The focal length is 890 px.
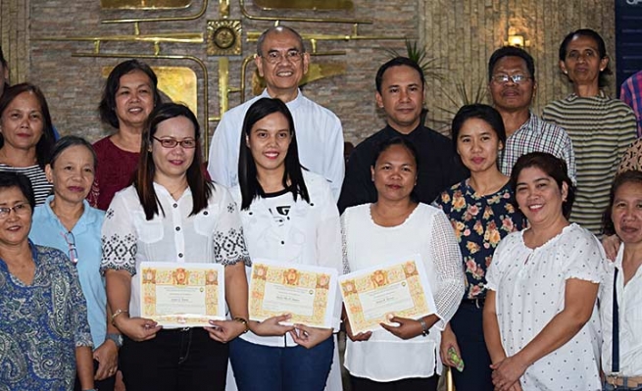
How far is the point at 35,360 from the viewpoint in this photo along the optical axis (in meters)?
3.16

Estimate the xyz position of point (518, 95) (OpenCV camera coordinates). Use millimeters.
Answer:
(985, -500, 4457)

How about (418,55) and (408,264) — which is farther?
(418,55)

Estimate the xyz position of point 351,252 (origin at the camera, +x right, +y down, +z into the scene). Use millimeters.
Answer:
(124, 232, 3645)

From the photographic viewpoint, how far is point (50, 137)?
4.20m

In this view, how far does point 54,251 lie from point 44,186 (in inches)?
30.5

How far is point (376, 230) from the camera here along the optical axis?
3627 millimetres

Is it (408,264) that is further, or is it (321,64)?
(321,64)

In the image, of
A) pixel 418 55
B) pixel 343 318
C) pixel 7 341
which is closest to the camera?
pixel 7 341

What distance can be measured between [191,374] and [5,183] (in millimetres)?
982

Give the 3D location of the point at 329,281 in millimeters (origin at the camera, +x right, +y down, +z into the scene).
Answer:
(34, 331, 3416)

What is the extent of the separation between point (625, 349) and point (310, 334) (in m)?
1.18

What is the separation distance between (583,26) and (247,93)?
10.9 ft

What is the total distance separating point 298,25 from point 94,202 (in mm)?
4867

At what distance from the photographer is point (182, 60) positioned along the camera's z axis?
28.2 ft

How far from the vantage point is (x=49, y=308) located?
3.21m

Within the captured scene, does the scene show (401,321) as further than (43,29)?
No

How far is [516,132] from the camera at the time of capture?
4398mm

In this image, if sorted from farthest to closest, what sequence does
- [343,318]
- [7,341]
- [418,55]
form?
[418,55] → [343,318] → [7,341]

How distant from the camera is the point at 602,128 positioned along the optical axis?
4.73m

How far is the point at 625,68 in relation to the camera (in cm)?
858

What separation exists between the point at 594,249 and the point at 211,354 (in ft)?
4.94

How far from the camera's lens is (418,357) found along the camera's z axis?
3557 mm
